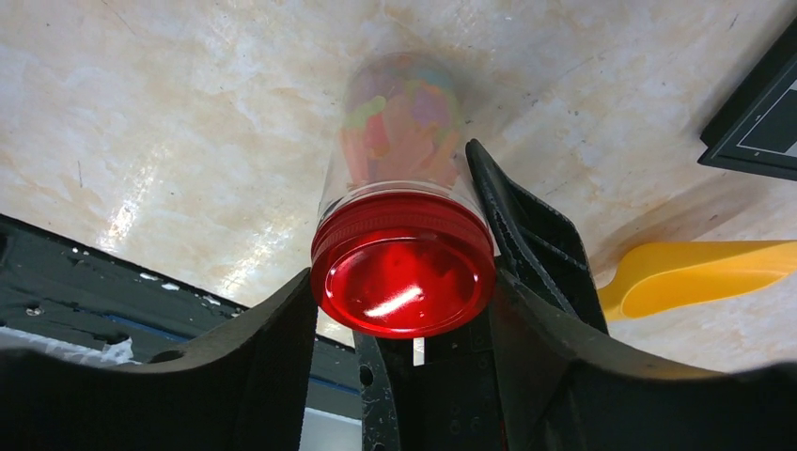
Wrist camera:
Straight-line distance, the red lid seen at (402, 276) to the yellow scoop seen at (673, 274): 262 millimeters.
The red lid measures 57 millimeters across.
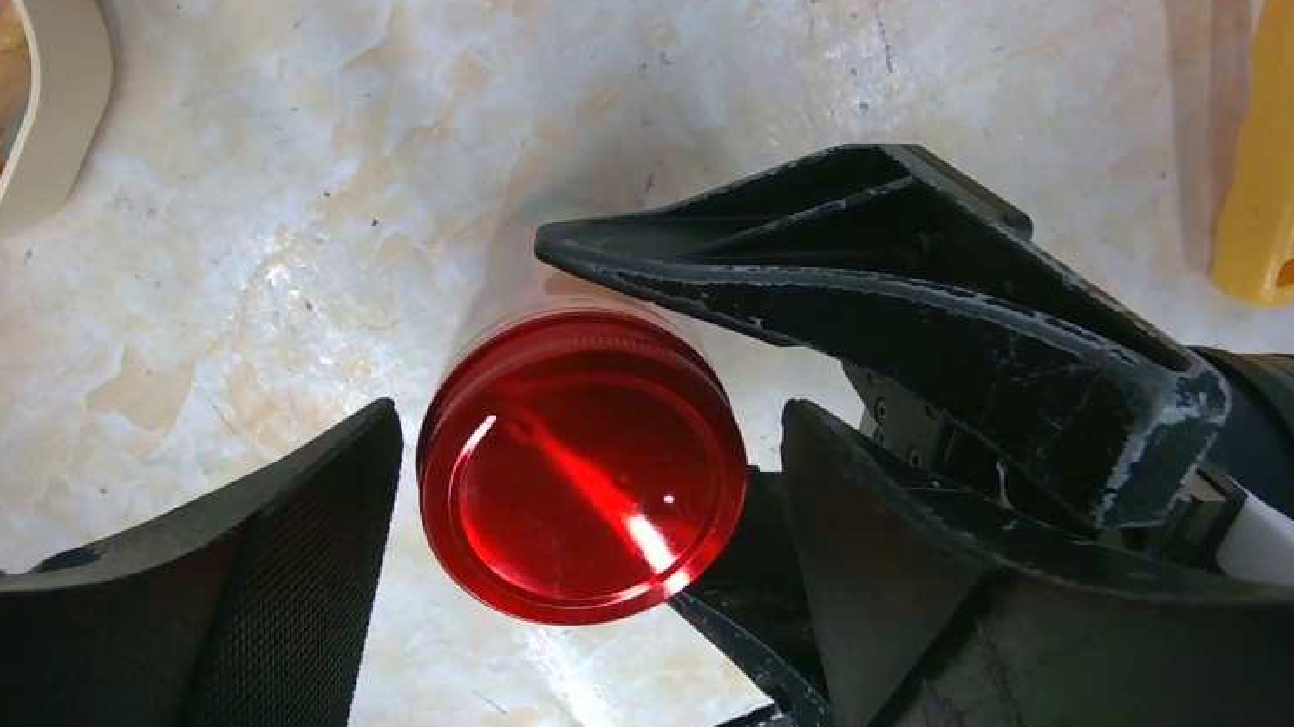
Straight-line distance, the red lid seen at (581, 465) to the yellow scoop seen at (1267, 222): 246 millimeters.
